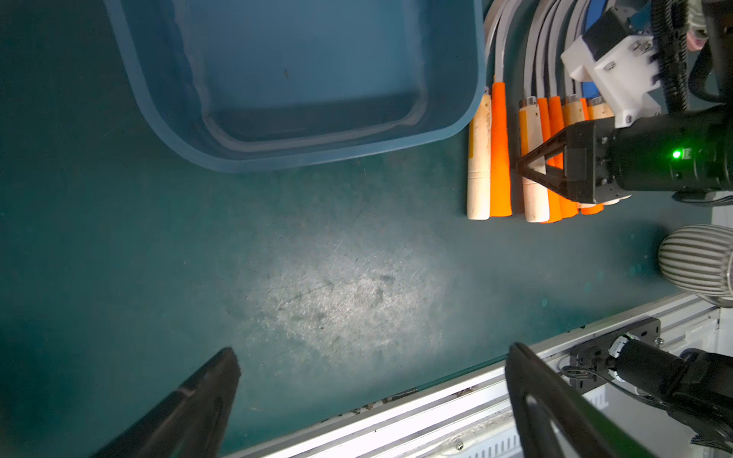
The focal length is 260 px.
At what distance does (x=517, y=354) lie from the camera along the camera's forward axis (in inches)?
3.43

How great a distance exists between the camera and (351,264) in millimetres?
270

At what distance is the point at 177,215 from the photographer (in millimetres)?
218

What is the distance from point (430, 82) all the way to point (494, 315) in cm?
28.0

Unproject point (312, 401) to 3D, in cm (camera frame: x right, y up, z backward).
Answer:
(-5.5, -17.7, -27.3)

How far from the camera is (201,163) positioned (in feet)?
0.522

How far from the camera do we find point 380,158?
0.269 meters

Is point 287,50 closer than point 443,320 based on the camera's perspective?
Yes

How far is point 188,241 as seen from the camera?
8.76 inches

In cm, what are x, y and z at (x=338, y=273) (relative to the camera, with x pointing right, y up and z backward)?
(-2.6, -4.8, -26.7)

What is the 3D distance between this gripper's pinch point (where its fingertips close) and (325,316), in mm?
181

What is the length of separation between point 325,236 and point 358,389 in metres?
0.168

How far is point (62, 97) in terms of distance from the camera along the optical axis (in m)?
0.188

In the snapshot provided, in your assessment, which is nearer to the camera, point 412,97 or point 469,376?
point 412,97

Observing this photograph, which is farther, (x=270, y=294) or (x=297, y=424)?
(x=297, y=424)

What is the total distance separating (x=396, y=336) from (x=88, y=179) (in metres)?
0.310

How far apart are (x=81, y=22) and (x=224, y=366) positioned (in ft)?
0.869

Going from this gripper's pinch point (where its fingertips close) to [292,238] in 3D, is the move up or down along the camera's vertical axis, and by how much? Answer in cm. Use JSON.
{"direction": "up", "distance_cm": 3.7}

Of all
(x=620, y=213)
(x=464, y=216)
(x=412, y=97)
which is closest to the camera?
(x=412, y=97)

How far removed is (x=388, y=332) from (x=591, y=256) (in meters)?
0.334

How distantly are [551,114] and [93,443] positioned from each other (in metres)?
0.562

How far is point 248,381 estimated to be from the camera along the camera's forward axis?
0.250m

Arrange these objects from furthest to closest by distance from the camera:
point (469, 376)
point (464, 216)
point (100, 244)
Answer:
point (469, 376) > point (464, 216) > point (100, 244)

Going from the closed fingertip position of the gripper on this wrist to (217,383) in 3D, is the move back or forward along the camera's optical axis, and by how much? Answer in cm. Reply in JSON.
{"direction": "back", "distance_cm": 1.8}

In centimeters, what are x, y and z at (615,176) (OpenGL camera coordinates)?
(21.3, 3.8, -21.7)

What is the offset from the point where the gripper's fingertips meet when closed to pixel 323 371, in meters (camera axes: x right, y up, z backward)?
(-0.044, -0.097, -0.178)

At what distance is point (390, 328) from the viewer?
29.2cm
